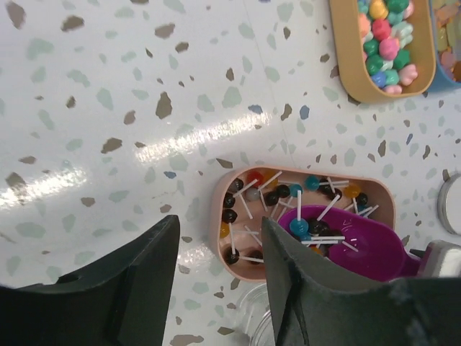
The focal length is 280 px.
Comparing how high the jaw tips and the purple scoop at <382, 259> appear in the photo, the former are higher.
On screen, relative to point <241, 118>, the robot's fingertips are lower.
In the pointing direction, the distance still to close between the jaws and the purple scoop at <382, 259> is 3.0 centimetres.
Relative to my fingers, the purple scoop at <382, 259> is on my right.
